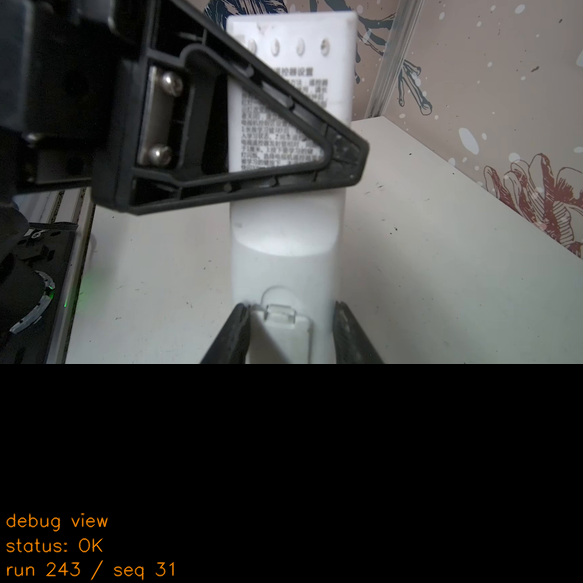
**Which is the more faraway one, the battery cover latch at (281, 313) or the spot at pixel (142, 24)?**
The battery cover latch at (281, 313)

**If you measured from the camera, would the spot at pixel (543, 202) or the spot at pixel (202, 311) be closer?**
The spot at pixel (202, 311)

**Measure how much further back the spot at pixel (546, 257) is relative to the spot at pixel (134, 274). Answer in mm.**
76 millimetres

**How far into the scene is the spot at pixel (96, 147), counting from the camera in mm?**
72 millimetres

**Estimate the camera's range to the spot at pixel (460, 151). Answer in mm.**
544 millimetres

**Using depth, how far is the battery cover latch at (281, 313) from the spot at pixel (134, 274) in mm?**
289 millimetres

